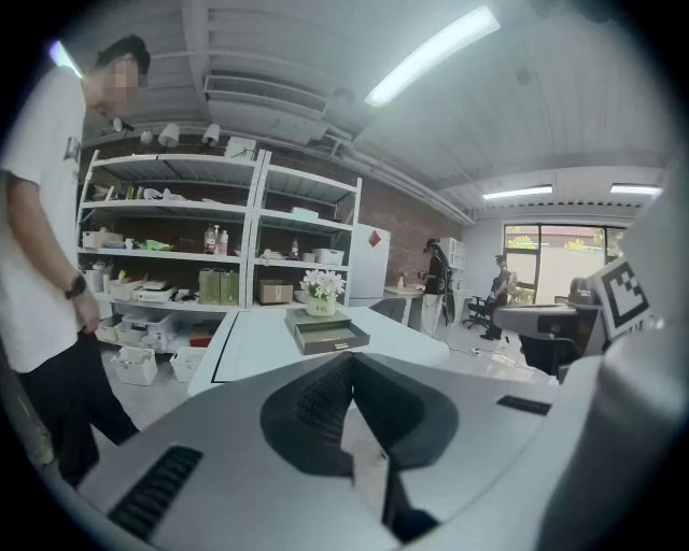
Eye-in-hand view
1. What's the depth to the spot at (235, 320) in m? A rough figure will do.
0.6m
2. Checking: how far is the box at (326, 334) from my camera right now in m? A rough figure will do.
0.6m
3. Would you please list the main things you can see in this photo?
I can see a robot gripper, a table with a potted plant and an open tray, shelves holding various items, storage baskets, several people, an office chair, a window and ceiling lights.
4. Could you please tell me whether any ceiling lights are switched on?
Yes, they are on.
5. Camera distance of the spot at (494, 235) in m? A rough figure will do.
3.2m
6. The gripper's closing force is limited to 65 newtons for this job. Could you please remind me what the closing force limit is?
The closing force limit is 65 newtons.
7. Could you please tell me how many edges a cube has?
A cube has twelve edges.
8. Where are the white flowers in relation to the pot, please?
The white flowers are in the pot.
